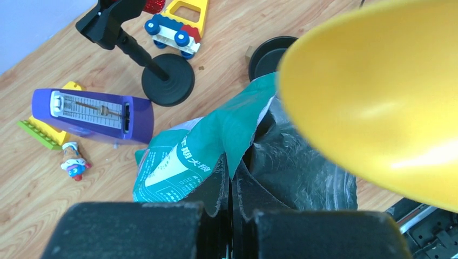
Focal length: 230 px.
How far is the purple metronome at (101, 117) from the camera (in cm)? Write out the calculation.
Actual size ≈ 20.1 cm
Endpoints: (32, 109), (152, 123)
Apparent size = sqrt((152 - 32)^2 + (123 - 109)^2) = 121 px
Distance from the camera = focal length * actual size / apparent size = 230 * 20.1 / 121 = 38.2 cm
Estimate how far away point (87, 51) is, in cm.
50.8
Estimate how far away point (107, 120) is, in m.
0.38
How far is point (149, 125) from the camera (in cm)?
46.5
